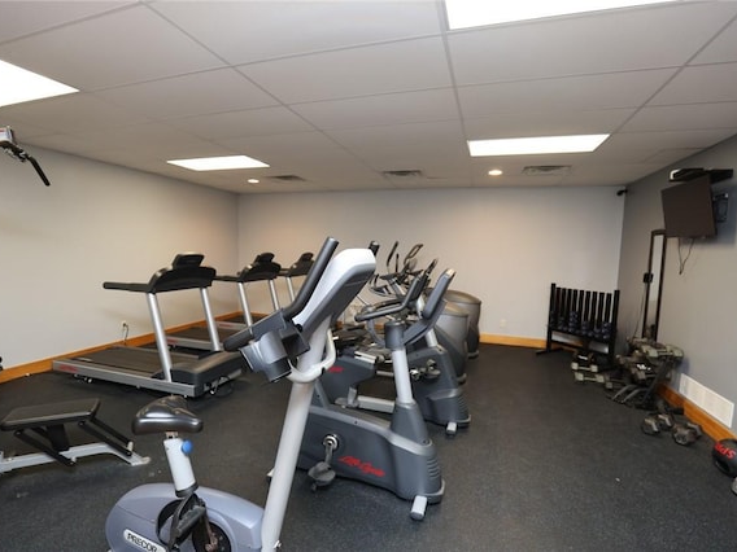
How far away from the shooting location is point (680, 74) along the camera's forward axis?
194cm

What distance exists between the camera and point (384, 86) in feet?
6.94

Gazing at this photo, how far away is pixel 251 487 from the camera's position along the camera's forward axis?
2171mm

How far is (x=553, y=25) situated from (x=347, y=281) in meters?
1.36

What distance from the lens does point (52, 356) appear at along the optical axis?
3949 millimetres

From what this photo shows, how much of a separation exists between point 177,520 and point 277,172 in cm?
414

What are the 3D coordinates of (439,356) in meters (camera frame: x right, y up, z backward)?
(0.58, -0.67, -3.16)

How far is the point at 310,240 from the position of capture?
21.3ft

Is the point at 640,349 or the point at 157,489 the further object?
the point at 640,349

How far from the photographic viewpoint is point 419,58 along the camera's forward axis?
1809mm

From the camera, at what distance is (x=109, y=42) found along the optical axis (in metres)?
1.67

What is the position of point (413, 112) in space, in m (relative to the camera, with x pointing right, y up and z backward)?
(0.29, 1.08, -2.52)

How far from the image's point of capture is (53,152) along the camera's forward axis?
151 inches

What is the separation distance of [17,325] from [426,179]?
15.6ft

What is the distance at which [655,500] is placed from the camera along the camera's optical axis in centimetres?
222

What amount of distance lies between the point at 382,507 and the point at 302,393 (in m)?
1.20

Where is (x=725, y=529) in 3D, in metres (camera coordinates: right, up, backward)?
(1.81, -1.29, -2.01)

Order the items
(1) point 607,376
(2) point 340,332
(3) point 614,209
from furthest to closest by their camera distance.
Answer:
1. (3) point 614,209
2. (1) point 607,376
3. (2) point 340,332

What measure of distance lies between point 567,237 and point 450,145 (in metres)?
2.96

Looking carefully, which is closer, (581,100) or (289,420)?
(289,420)

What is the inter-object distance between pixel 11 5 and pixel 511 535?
10.3ft

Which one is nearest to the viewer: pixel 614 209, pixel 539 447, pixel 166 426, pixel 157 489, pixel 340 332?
pixel 166 426
